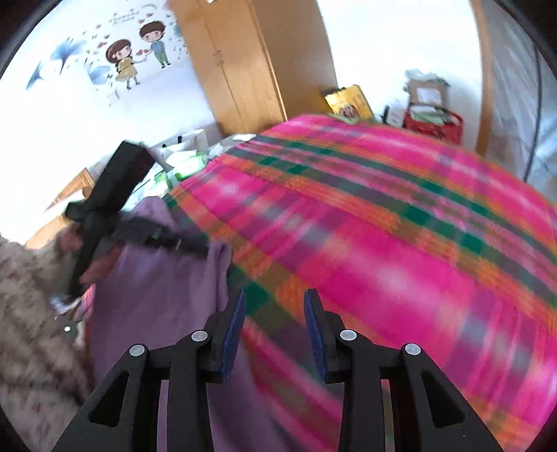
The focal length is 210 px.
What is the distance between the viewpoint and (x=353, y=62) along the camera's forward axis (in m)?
0.935

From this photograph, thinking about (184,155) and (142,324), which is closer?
(142,324)

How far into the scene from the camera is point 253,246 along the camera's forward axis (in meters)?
0.254

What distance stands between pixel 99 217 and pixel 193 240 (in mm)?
115

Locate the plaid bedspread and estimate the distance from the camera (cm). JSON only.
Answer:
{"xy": [383, 243], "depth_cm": 20.8}

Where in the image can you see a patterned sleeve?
[27, 313]

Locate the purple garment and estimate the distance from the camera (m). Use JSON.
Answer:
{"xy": [156, 296], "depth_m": 0.228}

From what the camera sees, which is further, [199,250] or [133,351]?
[199,250]

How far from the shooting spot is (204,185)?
39.9 cm

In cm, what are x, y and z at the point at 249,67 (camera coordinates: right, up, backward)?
(-15.1, 91.9, -87.8)

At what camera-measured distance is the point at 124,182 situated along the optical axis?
0.613 feet

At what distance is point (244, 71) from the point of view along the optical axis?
3.021ft

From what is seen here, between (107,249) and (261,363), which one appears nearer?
(261,363)

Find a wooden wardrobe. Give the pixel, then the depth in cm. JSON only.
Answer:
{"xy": [243, 70], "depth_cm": 91.5}

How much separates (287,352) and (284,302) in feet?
0.161

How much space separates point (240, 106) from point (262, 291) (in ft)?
4.418

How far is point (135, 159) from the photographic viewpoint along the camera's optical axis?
18.0 centimetres

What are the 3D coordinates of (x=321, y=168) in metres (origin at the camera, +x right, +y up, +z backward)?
(0.069, 0.114, -0.330)

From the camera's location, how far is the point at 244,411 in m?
0.133

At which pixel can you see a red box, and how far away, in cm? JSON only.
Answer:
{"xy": [434, 123], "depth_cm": 67.1}

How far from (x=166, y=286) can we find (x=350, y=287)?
0.207m

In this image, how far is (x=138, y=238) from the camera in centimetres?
17.6
